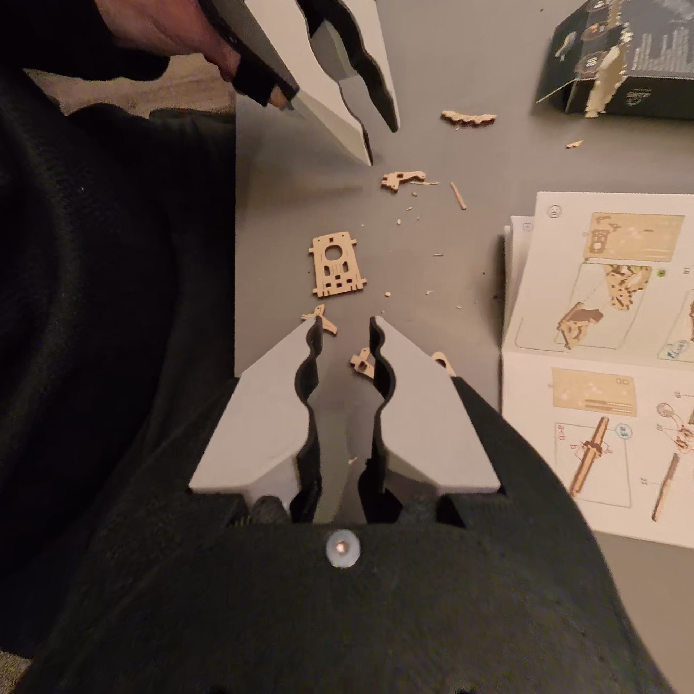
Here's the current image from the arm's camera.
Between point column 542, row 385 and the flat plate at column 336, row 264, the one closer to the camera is point column 542, row 385.
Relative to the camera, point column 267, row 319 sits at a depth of 20.1 centimeters.
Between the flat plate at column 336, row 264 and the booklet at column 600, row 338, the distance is 16.3 centimeters.
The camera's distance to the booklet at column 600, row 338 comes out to 16.2 centimeters.
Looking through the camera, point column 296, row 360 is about 10.0 centimeters away.
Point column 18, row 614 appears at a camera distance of 17.6 centimeters.
